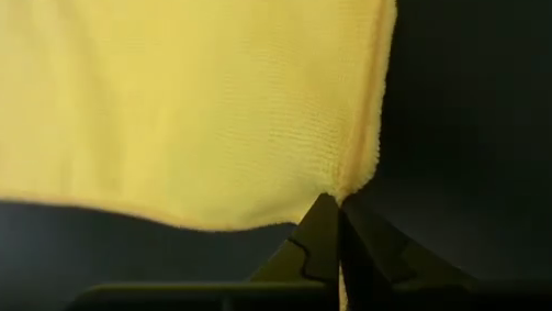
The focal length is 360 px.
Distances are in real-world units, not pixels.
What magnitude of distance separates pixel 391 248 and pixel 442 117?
104mm

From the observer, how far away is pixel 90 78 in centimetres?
20.1

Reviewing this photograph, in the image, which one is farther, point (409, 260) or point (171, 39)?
point (171, 39)

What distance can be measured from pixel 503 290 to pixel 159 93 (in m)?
0.174

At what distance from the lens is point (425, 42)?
152 mm

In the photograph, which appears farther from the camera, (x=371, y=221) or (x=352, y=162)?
(x=352, y=162)

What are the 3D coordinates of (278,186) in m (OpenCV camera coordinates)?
(0.001, 0.012, 0.137)

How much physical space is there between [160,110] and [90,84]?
51 millimetres

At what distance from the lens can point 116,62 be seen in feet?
0.634

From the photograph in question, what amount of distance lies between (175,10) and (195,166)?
0.077 metres

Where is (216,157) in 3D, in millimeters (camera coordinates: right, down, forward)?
(-26, 1, 162)

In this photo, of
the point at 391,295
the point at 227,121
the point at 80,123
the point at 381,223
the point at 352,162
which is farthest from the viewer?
the point at 80,123

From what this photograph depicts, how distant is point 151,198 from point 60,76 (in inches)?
3.53

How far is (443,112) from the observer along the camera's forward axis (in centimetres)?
15.2

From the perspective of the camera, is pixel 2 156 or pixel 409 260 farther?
pixel 2 156

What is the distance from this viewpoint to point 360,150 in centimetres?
11.9

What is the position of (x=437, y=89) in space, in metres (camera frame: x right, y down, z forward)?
(0.072, -0.029, 0.152)

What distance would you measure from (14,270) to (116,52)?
0.151m

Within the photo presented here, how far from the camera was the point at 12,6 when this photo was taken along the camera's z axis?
0.704 ft

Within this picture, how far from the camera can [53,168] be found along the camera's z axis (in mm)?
211

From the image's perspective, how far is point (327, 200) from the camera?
9.9 centimetres

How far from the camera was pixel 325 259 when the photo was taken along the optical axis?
66mm

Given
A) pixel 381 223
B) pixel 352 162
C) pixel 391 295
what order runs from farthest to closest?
pixel 352 162
pixel 381 223
pixel 391 295
